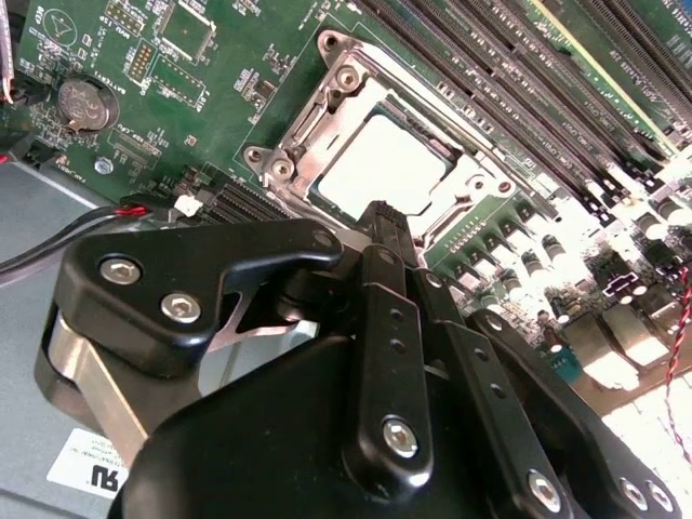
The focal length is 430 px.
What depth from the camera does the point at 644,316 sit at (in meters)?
0.207

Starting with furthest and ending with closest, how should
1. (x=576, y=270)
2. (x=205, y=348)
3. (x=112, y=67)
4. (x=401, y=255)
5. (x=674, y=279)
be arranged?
(x=576, y=270)
(x=674, y=279)
(x=112, y=67)
(x=401, y=255)
(x=205, y=348)

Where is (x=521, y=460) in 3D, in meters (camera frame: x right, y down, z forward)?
(0.029, 0.033, 0.069)

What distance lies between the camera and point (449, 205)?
18.7 centimetres

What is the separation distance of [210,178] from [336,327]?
0.115 m

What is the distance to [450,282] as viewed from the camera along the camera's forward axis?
211mm

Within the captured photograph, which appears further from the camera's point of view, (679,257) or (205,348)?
(679,257)

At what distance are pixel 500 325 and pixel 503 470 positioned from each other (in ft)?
0.195

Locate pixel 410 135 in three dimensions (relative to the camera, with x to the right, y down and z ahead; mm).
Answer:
(26, -48, 168)

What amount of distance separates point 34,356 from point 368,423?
13.1 centimetres

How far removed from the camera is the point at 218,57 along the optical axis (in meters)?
0.163

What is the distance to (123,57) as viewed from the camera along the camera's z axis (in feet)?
0.542

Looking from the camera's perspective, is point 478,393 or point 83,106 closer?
point 478,393

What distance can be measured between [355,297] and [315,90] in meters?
0.097

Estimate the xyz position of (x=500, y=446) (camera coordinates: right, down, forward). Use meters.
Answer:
(0.026, 0.031, 0.070)

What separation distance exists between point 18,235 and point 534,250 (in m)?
0.222

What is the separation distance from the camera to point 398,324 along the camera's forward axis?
91 mm

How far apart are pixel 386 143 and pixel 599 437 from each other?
122mm

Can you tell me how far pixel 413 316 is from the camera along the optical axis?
0.097 metres

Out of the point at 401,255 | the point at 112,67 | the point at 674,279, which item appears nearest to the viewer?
the point at 401,255

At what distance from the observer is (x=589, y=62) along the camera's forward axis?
0.154 metres

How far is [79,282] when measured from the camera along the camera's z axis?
2.69 inches

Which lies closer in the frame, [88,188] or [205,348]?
[205,348]
